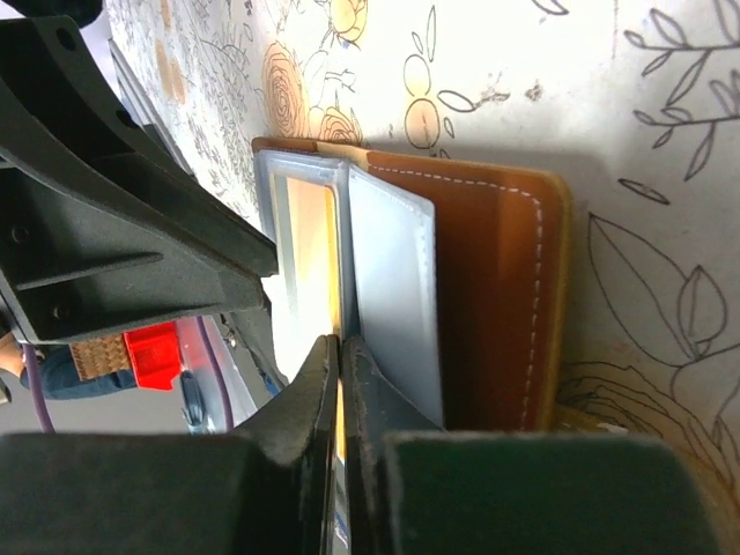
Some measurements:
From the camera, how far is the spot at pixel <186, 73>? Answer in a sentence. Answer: The spot at pixel <186, 73> sits 286 mm from the camera.
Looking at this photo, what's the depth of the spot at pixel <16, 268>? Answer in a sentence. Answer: From the lens, the spot at pixel <16, 268> is about 155 mm away.
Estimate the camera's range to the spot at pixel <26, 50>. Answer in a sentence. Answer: The estimated depth of the spot at pixel <26, 50> from the camera is 168 mm.
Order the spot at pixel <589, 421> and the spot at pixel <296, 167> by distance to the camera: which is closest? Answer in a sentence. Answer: The spot at pixel <589, 421> and the spot at pixel <296, 167> differ in depth, and the closer of them is the spot at pixel <589, 421>.
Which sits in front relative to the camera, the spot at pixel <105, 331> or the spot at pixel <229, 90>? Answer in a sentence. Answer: Between the spot at pixel <105, 331> and the spot at pixel <229, 90>, the lens is nearest to the spot at pixel <105, 331>.
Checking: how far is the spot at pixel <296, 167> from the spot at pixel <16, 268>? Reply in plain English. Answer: Straight-line distance, the spot at pixel <296, 167> to the spot at pixel <16, 268>: 97 mm.
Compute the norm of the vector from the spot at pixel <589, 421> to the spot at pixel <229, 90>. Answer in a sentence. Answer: The straight-line distance between the spot at pixel <589, 421> and the spot at pixel <229, 90> is 200 mm.
